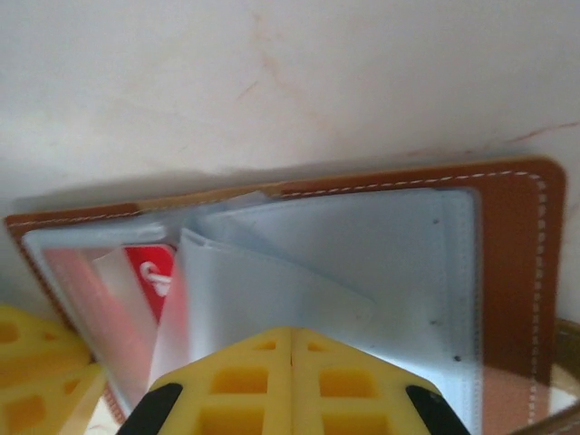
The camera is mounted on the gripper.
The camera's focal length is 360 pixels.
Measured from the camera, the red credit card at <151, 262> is 4.4 inches away.
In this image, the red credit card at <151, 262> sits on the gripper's left.
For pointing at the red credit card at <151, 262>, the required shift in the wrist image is up.
